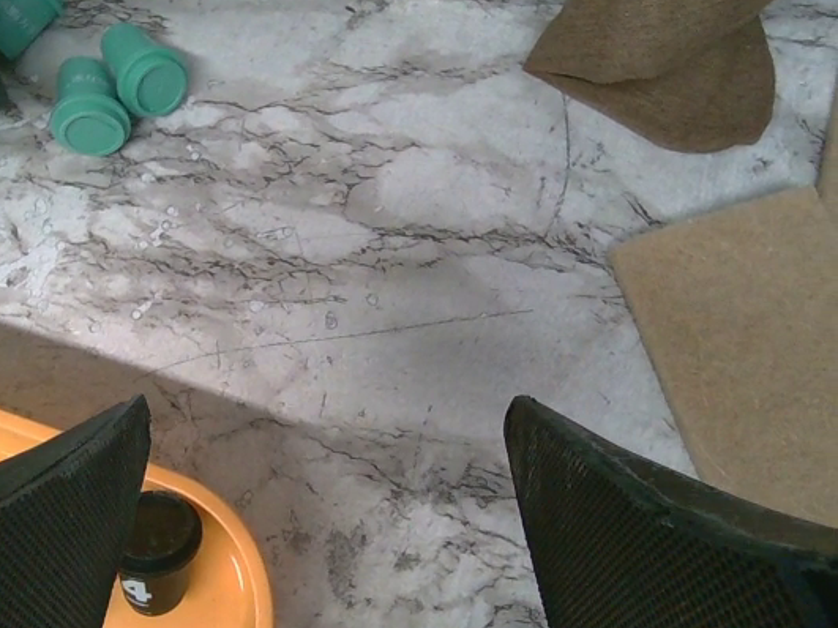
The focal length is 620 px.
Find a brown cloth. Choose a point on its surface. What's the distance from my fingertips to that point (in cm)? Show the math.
Where the fingertips would meet: pixel (312, 417), depth ≈ 14.9 cm
Brown cloth: pixel (657, 43), depth ≈ 24.5 cm
Ahead = object depth - fingertip depth = 24.5 - 14.9 = 9.6 cm
Right of the fingertips ≈ 13.4 cm
Down from the fingertips ≈ -13.7 cm
Total distance = √(ahead² + right² + down²) = √(9.6² + 13.4² + (-13.7)²) = 21.4 cm
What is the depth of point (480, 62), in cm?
32.6
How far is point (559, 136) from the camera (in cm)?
31.4
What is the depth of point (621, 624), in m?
0.088
